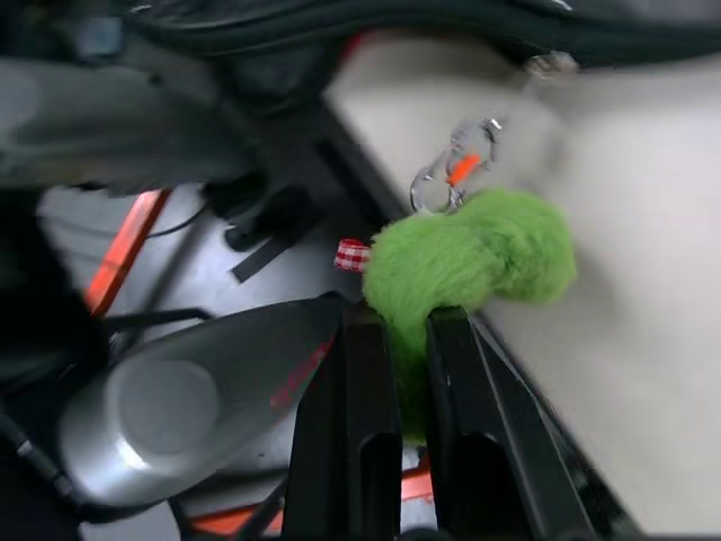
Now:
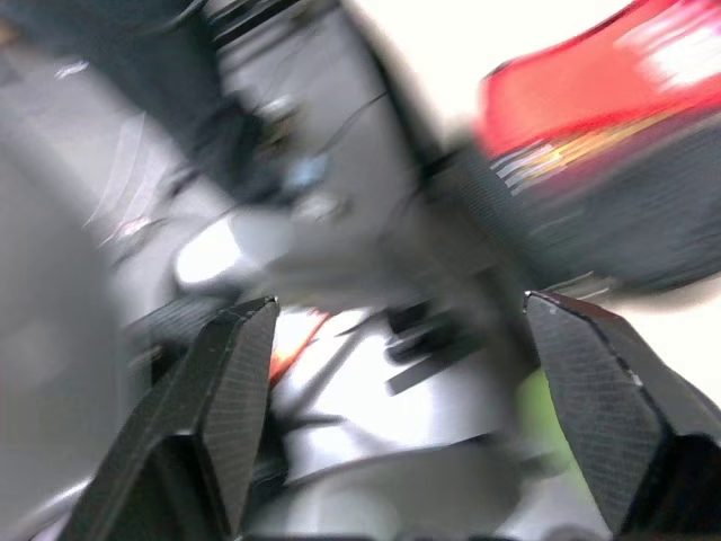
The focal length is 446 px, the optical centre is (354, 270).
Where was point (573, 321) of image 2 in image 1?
on the gripper
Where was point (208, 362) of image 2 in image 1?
on the gripper
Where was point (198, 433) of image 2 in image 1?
on the gripper
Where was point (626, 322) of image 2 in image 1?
on the gripper
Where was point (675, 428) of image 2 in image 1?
on the gripper
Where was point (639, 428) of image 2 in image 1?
on the gripper
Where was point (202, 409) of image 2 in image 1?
on the gripper
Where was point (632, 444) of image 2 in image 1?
on the gripper
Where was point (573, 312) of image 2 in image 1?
on the gripper
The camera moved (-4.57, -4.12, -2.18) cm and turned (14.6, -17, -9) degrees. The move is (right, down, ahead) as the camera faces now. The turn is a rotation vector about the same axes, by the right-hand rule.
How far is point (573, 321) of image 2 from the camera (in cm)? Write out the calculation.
Match in image 1: it moves with the camera, so can't triangulate
Depth ≈ 8.4 cm
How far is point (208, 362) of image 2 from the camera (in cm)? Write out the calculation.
Match in image 1: it moves with the camera, so can't triangulate
Depth ≈ 7.2 cm
